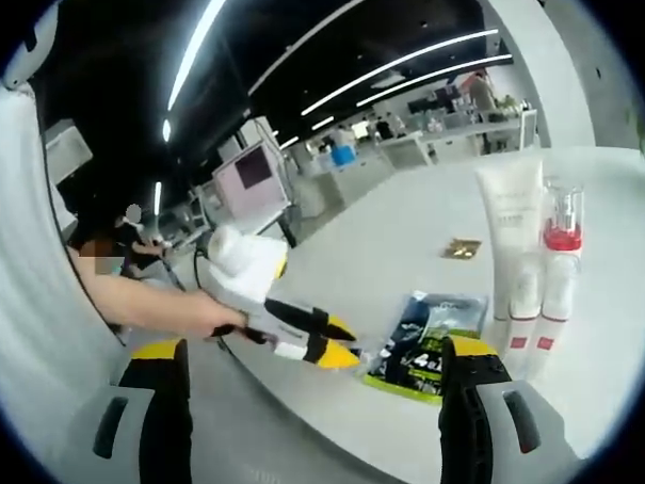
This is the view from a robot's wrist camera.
Estimate how far from the lens the spot at pixel (403, 254) is. Answer in a sentence.
It's roughly 1.4 ft from the lens.

Range to the spot at pixel (373, 60)? Answer in a sentence.
It's roughly 10.4 ft from the lens.

Let me know the depth of the spot at pixel (325, 110). Tell me briefly.
Around 14.5 ft.

In terms of distance from the camera, does the spot at pixel (444, 390) exceed the spot at pixel (305, 157)?
no

Figure out whether the spot at pixel (361, 184) or the spot at pixel (336, 424) is nearer the camera. Answer in a sentence.
The closer one is the spot at pixel (336, 424).

What's the distance between the spot at pixel (444, 390) and the spot at pixel (361, 184)? Tell me briefly.
~9.6 ft

